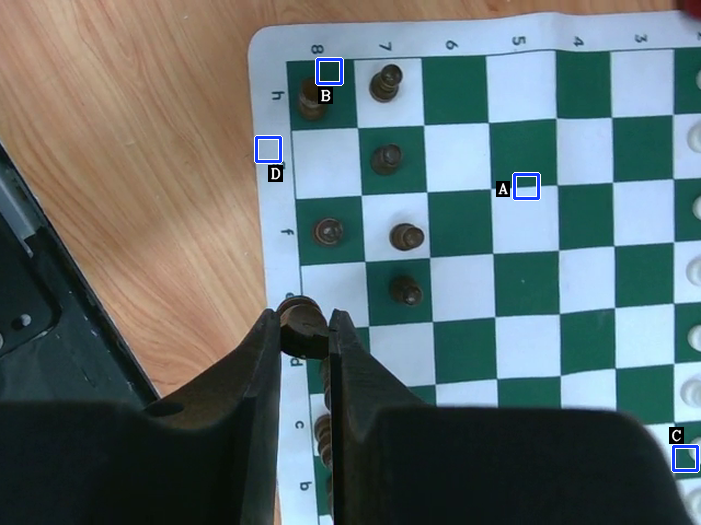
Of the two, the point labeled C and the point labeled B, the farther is the point labeled C.
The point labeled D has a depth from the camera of 26 centimetres.
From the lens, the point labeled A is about 27 centimetres away.
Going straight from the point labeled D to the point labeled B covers 5 centimetres.
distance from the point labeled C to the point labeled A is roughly 20 centimetres
